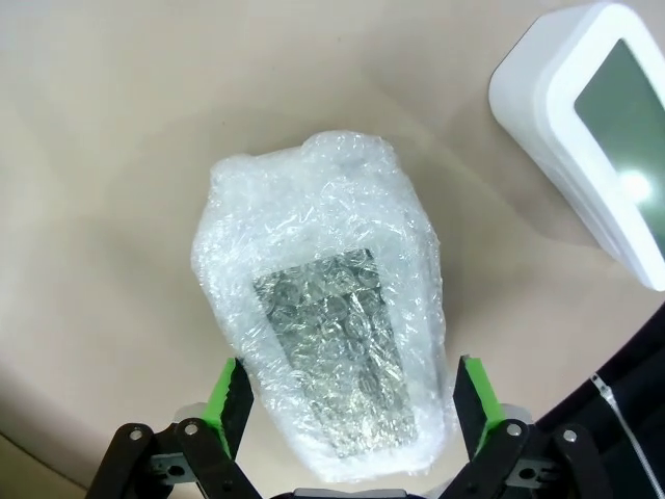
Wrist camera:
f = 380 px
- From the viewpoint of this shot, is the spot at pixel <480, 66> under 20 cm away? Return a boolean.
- true
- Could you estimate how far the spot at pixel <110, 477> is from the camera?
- 7.5 cm
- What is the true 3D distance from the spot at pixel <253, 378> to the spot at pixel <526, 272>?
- 14.8 cm
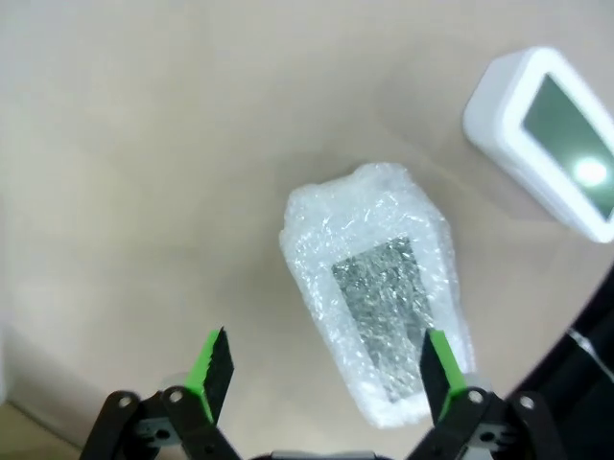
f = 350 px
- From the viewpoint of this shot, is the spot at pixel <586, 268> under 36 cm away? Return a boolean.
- true
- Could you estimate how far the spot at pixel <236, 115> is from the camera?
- 19.0 cm
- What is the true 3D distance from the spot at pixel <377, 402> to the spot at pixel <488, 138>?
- 17.1 cm
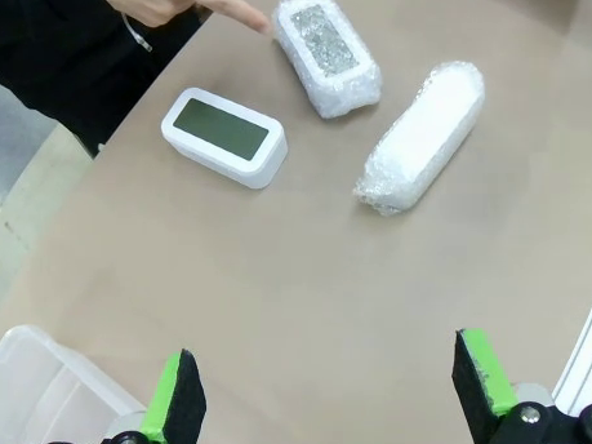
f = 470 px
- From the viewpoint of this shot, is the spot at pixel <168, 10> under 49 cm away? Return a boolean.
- true
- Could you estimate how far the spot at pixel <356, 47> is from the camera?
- 49.8 cm
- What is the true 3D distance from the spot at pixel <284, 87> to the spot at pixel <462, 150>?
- 22.5 cm
